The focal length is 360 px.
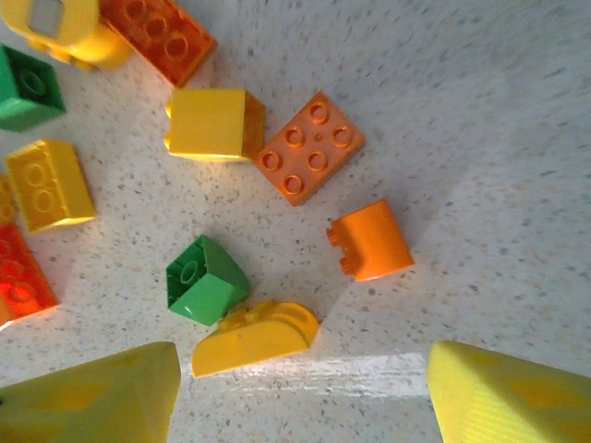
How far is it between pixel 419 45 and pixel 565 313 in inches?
5.84

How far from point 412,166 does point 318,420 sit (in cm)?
14.9

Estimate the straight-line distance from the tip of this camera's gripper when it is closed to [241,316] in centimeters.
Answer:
10.4

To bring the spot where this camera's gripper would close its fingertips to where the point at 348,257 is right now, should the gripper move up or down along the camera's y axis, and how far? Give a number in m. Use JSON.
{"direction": "up", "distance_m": 0.019}

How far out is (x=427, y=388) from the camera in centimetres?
18.9

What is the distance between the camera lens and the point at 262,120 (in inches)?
7.57

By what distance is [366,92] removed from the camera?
0.606ft

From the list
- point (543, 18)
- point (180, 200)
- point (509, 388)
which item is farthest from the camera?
point (180, 200)

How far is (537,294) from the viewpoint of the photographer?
0.174 metres

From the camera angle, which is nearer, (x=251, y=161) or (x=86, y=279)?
(x=251, y=161)

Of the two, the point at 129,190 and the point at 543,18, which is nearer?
the point at 543,18

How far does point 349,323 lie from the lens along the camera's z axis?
0.195 metres

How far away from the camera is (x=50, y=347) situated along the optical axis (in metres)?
0.240

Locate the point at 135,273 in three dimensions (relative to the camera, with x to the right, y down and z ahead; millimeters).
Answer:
(-100, 30, 222)

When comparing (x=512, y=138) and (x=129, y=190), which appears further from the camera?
(x=129, y=190)

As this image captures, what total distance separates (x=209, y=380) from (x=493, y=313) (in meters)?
0.163

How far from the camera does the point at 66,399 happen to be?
7.0 centimetres

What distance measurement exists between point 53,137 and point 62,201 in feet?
0.179

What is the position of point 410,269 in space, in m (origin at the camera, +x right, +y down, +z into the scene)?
(0.059, 0.023, 0.186)

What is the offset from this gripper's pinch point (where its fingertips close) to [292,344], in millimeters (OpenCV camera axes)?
(-4, 22, 76)

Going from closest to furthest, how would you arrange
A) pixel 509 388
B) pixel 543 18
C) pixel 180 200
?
pixel 509 388
pixel 543 18
pixel 180 200

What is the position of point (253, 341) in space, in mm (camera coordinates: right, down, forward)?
(-21, 56, 173)

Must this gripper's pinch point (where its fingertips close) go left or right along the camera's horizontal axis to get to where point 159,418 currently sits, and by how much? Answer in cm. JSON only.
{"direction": "left", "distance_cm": 3.3}

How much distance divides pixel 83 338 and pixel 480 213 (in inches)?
9.84

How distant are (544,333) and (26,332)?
0.314 metres

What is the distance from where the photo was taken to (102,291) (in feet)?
0.748

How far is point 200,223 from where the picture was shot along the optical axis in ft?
0.688
